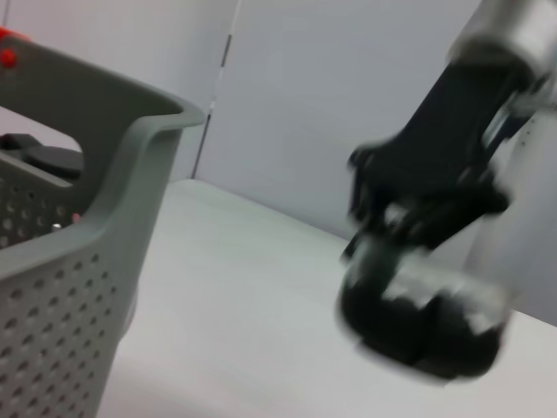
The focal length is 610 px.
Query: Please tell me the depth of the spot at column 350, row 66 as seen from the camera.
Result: I'd estimate 779 millimetres.
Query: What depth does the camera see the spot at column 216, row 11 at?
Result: 758 millimetres.
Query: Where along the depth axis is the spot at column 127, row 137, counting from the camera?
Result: I'd say 203 millimetres.
